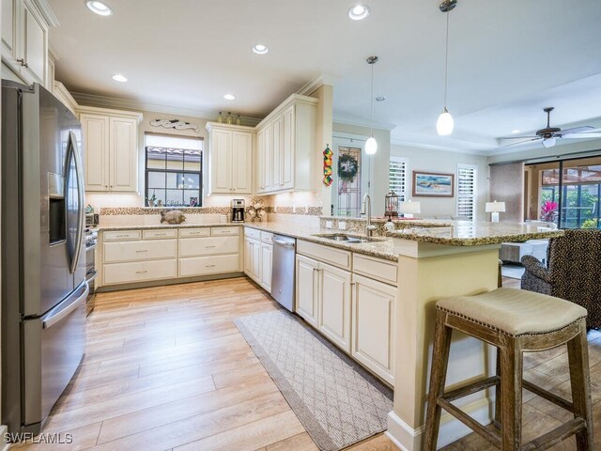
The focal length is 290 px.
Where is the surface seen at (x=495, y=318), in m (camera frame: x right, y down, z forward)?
(0.76, 0.36, 1.12)

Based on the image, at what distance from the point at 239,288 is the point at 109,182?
7.88ft

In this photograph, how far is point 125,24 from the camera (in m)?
2.62

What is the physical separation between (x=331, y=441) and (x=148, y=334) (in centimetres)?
196

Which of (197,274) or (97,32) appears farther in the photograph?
(197,274)

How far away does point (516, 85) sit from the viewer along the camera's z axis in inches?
155

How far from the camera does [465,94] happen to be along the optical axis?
4254 millimetres

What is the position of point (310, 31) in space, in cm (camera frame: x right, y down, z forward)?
(9, -179, 266)

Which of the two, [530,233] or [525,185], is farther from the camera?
[525,185]

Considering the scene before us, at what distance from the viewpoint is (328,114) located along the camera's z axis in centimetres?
365

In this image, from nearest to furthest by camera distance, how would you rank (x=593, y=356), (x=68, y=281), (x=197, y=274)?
(x=68, y=281) → (x=593, y=356) → (x=197, y=274)

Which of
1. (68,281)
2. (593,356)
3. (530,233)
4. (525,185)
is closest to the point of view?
(530,233)

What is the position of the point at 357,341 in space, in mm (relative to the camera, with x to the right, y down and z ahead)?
(397, 810, 2018)

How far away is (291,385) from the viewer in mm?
1898

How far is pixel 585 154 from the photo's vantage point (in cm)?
628

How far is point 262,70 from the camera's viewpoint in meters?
3.46

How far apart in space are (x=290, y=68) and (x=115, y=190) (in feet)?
9.77

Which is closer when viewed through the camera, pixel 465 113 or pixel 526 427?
pixel 526 427

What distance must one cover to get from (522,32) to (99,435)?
4.39 m

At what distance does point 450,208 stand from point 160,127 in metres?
7.11

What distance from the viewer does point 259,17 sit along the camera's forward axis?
8.13ft

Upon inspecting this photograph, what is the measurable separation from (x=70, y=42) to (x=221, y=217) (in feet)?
9.65

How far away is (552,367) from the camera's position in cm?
215
